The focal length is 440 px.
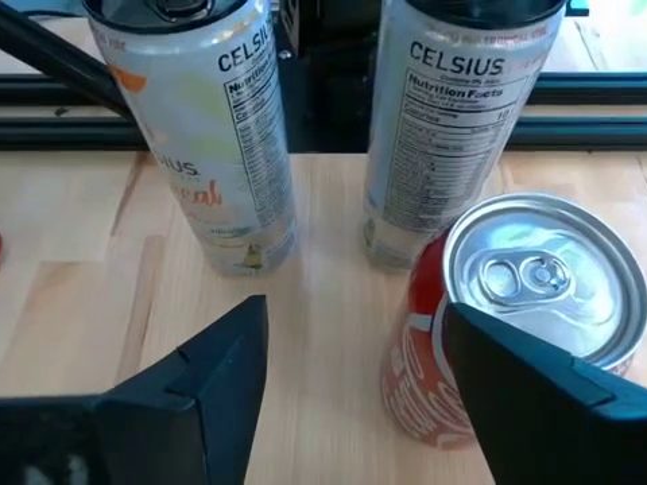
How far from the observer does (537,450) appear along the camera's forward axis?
0.232ft

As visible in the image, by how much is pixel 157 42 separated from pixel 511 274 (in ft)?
0.40

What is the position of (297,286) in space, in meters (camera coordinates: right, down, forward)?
(-0.015, 0.025, 0.252)

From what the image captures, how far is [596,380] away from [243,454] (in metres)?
0.06

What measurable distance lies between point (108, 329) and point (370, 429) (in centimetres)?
18.4

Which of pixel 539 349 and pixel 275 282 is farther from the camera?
pixel 275 282

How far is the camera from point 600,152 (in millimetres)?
353

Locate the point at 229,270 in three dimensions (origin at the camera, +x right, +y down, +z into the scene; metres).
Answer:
(-0.052, 0.015, 0.245)

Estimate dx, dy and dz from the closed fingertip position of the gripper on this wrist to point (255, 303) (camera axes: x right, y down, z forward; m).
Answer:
(-0.027, -0.004, -0.008)

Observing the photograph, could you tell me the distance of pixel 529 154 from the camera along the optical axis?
35.4 cm

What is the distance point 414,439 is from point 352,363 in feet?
0.15

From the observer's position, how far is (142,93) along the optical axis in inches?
5.51

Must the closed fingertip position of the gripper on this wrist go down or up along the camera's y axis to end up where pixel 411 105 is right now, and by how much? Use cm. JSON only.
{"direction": "up", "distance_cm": 6.6}

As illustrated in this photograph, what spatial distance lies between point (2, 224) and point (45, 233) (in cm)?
3.8

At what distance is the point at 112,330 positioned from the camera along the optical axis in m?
0.29

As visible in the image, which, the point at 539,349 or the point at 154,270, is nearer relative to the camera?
the point at 539,349

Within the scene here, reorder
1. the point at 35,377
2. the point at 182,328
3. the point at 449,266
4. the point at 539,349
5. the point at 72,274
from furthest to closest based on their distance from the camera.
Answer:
the point at 72,274, the point at 35,377, the point at 182,328, the point at 449,266, the point at 539,349

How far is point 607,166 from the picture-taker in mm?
346

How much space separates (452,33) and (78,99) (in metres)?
0.36

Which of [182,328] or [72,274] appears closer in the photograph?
[182,328]

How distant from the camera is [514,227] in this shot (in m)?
0.13

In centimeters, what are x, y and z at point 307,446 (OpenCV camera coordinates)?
(-0.7, 9.8, 20.8)

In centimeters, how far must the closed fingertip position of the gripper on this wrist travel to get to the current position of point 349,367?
12.7

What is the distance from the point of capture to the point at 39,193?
1.130 feet

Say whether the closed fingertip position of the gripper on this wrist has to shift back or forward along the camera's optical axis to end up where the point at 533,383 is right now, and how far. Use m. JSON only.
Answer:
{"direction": "back", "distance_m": 0.038}

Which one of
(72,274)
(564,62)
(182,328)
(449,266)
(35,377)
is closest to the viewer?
(449,266)

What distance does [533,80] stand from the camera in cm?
14.4
